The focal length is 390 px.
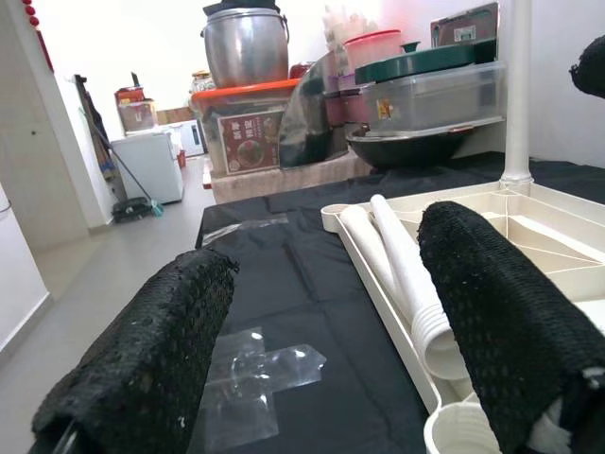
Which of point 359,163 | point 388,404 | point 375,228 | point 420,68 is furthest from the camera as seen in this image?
point 359,163

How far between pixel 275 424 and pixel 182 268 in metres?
0.247

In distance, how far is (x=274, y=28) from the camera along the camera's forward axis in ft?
3.873

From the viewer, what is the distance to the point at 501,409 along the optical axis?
6.8 cm

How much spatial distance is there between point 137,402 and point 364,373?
0.291 metres

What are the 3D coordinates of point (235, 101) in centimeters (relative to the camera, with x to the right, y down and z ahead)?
(-21.0, -36.9, 114.7)

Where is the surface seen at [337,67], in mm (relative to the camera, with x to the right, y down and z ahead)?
(100, -518, 1263)

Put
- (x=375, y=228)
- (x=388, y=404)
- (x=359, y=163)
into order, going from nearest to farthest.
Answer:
(x=388, y=404) < (x=375, y=228) < (x=359, y=163)

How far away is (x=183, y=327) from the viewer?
0.070m

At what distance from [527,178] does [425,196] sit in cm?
16.5

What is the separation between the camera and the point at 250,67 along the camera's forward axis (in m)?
1.181

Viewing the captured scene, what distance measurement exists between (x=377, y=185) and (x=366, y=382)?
0.582 m

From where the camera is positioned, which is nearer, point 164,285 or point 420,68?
point 164,285

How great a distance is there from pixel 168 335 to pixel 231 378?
0.300 m

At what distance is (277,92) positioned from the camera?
45.79 inches

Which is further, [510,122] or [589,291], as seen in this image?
[510,122]

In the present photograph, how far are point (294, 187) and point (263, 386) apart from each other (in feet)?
3.115

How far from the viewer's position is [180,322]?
0.069 m

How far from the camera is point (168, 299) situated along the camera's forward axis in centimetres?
7.0

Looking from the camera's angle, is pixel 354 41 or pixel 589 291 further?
pixel 354 41

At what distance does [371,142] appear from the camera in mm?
982

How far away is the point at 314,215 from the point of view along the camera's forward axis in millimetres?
721

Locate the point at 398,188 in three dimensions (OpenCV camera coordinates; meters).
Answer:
(0.188, -0.076, 0.793)
